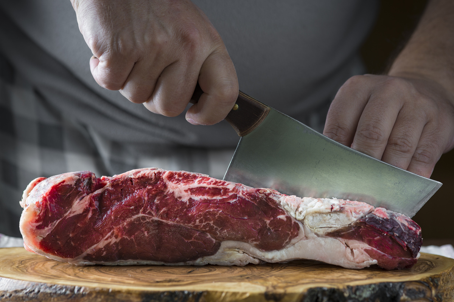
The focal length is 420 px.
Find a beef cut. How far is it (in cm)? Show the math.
Pixel: (205, 222)
Edge pixels: (22, 211), (420, 236)
Size in pixels = √((420 − 22)² + (236 − 211)²) = 399 px
True size ≈ 25.6 cm
Distance from the camera = focal length × true size ÷ size in pixels = 420 × 25.6 ÷ 399 = 26.9 cm
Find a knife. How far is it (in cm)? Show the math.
Pixel: (314, 161)
Edge pixels: (191, 102), (425, 201)
Size in pixels = √((425 − 191)² + (201 − 102)²) = 254 px
True size ≈ 17.8 cm
Distance from the camera = focal length × true size ÷ size in pixels = 420 × 17.8 ÷ 254 = 29.4 cm
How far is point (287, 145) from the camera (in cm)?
30.0
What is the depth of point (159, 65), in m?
0.260
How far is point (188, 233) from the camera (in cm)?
27.4
